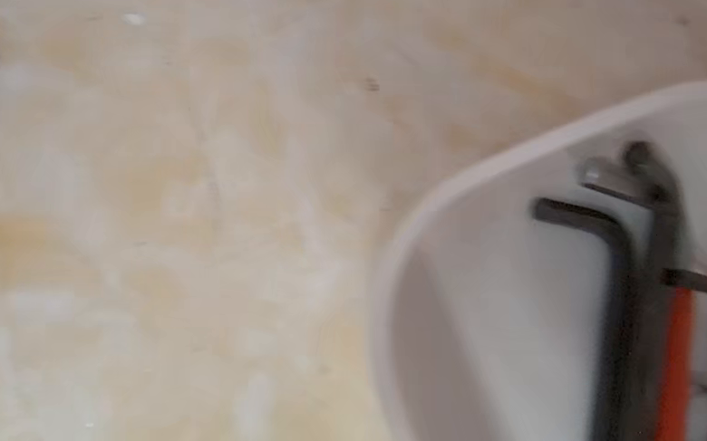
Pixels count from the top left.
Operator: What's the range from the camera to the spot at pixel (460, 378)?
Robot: 9.7 inches
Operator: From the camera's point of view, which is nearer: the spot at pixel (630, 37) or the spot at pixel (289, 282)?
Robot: the spot at pixel (289, 282)
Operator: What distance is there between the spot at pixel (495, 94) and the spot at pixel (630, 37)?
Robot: 2.7 inches
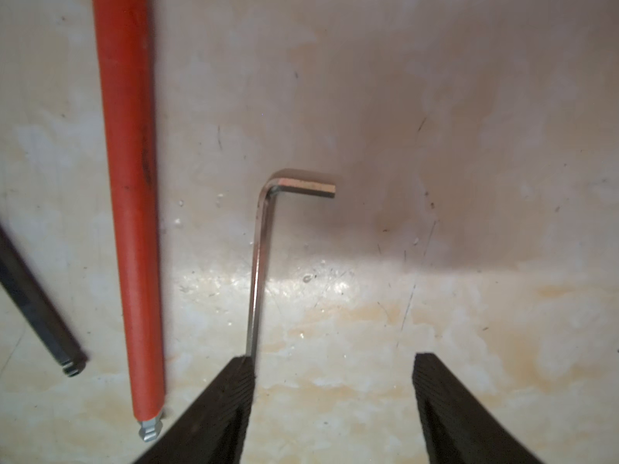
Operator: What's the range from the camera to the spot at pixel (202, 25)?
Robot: 3.8 inches
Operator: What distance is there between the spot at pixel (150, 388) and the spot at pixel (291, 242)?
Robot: 4.0 inches
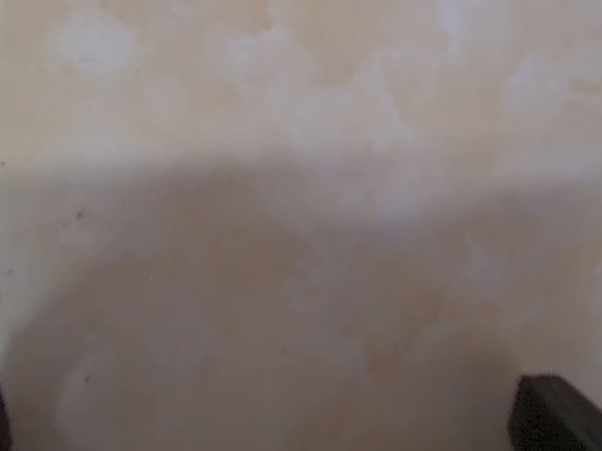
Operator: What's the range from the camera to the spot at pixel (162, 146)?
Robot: 4.3 inches
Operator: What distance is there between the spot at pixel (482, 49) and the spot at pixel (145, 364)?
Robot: 3.5 inches
